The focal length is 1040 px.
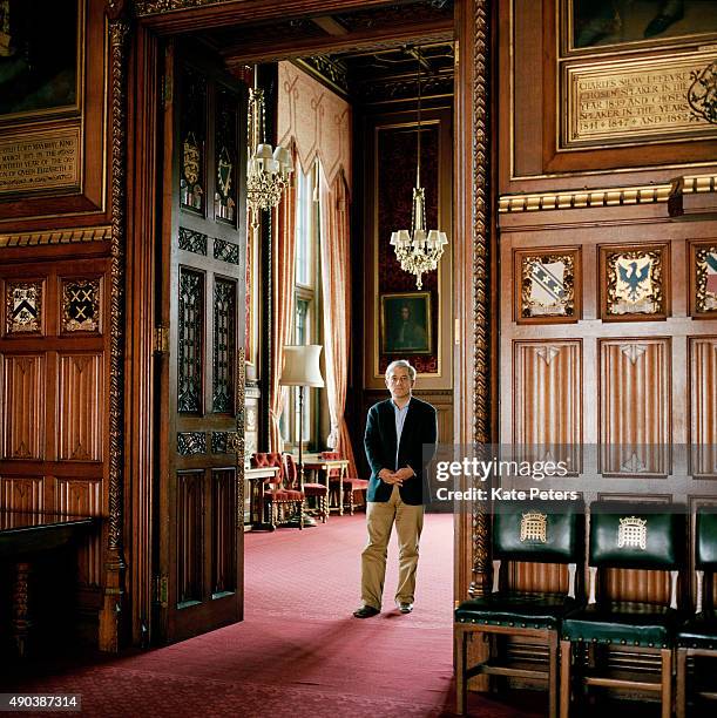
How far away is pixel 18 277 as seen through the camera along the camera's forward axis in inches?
250

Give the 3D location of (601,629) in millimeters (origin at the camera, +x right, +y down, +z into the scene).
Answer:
(1022, 1138, 4359)

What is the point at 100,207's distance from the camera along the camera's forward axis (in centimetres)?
614

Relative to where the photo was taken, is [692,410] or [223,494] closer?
[692,410]

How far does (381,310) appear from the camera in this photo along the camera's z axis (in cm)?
1561

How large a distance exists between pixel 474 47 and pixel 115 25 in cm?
217

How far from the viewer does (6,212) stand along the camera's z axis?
21.0 ft

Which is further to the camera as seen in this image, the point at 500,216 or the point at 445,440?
the point at 445,440

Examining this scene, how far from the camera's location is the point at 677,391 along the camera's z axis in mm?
4918

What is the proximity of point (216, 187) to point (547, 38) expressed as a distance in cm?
238

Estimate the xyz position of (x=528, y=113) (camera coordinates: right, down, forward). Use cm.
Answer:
(86, -124, 523)

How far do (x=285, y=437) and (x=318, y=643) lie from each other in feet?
25.6

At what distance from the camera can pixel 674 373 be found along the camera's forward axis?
493 cm

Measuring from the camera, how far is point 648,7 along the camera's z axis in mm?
5062

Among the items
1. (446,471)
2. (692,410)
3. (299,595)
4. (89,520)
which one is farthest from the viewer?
(446,471)

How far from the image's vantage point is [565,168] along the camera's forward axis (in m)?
5.16

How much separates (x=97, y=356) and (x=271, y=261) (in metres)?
7.01

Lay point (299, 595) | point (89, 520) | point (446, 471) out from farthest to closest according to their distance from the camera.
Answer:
point (446, 471) > point (299, 595) > point (89, 520)

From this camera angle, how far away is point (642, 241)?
5004mm

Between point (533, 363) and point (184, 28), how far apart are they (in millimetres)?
2854

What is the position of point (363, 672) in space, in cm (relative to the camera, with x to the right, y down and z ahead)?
(2, 161, 531)

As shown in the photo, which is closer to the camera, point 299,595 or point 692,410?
point 692,410

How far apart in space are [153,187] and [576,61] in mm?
2495
